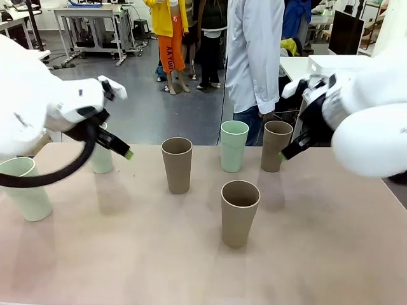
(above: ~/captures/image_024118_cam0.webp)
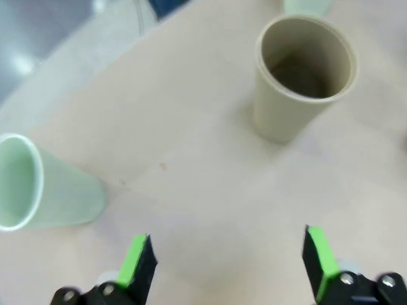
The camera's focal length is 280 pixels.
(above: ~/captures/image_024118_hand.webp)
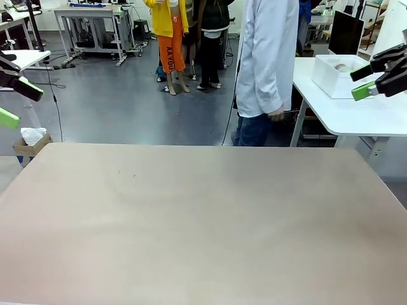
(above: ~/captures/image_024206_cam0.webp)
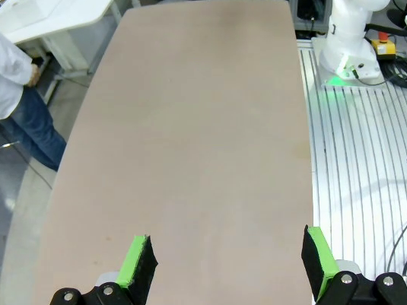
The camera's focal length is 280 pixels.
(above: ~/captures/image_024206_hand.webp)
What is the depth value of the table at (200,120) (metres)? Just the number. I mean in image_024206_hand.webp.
0.642
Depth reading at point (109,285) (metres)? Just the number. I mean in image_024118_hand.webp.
0.092
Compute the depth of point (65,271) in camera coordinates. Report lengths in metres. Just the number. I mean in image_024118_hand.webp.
0.327
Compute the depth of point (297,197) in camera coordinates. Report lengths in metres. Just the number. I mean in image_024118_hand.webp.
0.331
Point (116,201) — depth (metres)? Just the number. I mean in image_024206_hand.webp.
0.572
